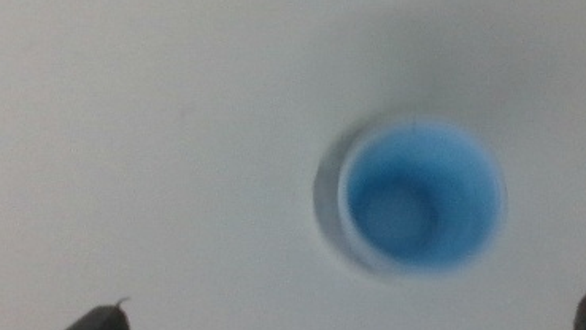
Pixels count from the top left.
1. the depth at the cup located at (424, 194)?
0.376 meters
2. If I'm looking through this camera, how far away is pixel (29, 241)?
0.385 meters
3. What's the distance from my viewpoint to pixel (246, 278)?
0.380 meters
